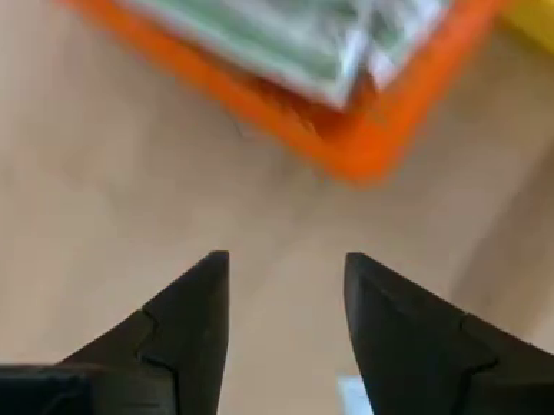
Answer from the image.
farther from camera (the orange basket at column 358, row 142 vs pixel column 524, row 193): pixel column 524, row 193
